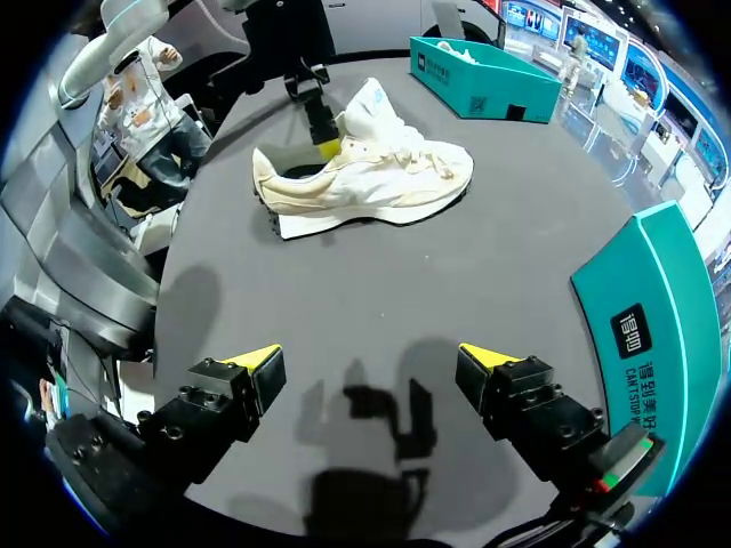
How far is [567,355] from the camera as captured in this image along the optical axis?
20.1 centimetres

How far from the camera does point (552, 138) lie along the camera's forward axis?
16.19 inches

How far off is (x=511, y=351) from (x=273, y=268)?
30.0cm

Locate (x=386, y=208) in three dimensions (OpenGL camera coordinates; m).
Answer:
(0.023, 0.068, -0.292)

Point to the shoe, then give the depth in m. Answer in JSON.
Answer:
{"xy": [366, 170], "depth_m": 0.249}

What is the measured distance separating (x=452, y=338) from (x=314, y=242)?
203 mm

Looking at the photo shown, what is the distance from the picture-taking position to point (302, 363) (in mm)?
234

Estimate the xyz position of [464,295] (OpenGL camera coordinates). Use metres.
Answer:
(0.108, -0.035, -0.256)

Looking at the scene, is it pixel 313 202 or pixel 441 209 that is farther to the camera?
pixel 441 209

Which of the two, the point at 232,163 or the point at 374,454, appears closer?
the point at 374,454

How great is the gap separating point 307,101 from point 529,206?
33.9cm

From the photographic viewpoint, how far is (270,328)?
255mm

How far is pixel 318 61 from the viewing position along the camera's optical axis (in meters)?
0.151

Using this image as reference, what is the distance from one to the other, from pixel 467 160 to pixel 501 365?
0.292m

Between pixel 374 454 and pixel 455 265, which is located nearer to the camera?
pixel 374 454

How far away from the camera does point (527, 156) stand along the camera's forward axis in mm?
371

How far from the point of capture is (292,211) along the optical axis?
0.921 feet

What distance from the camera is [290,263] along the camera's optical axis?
295 mm
